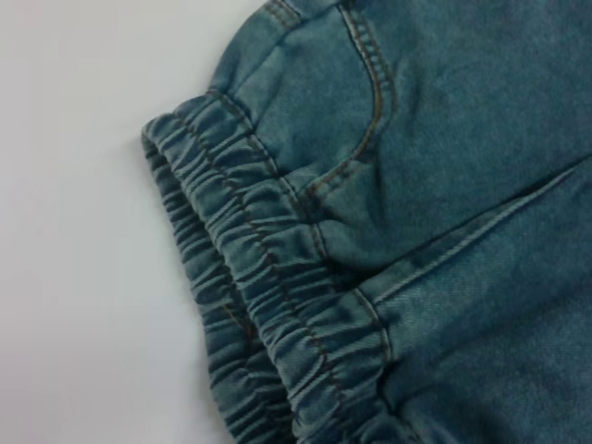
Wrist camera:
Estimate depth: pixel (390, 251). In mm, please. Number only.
240
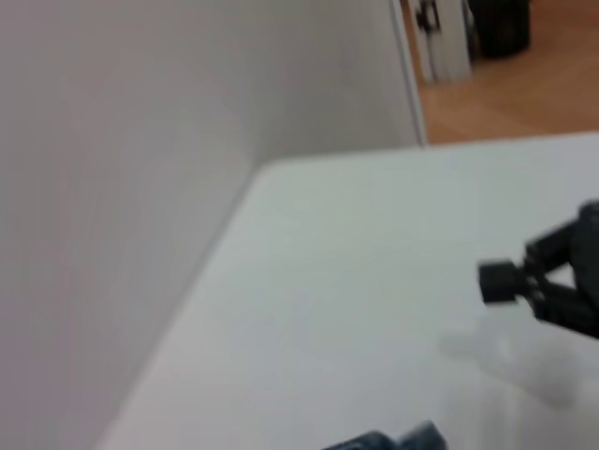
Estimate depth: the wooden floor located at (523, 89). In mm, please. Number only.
1974
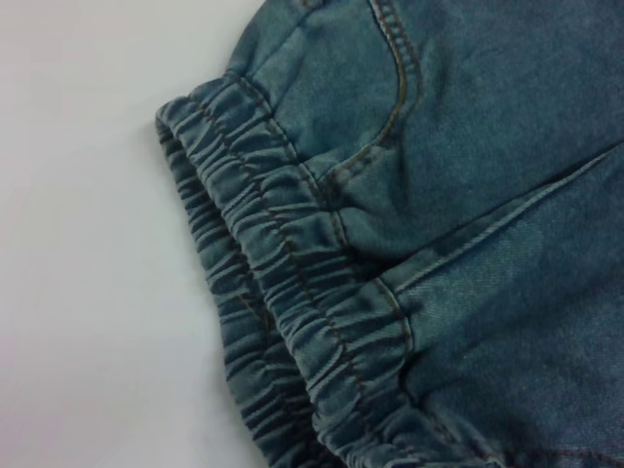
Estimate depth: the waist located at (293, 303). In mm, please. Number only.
234
